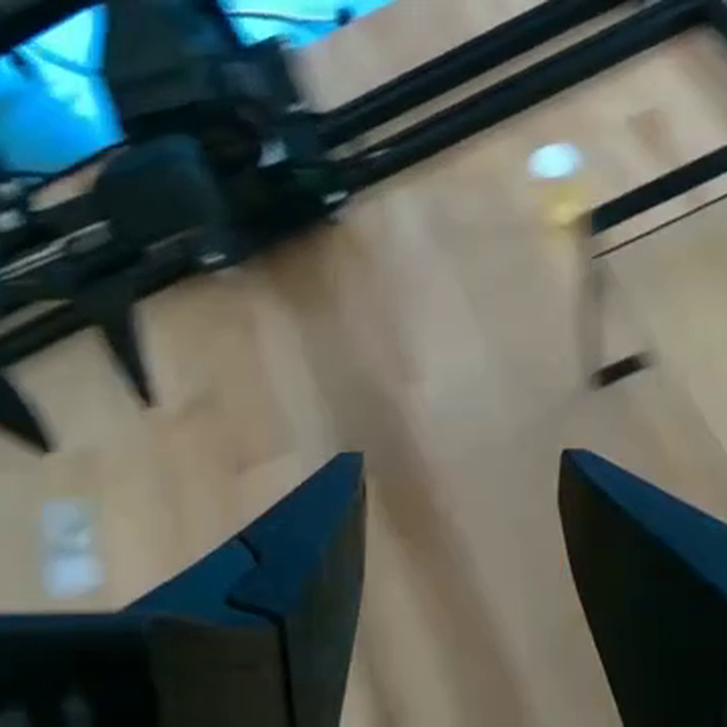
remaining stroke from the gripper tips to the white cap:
34.0 cm
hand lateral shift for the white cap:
right by 8.2 cm
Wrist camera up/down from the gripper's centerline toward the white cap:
up
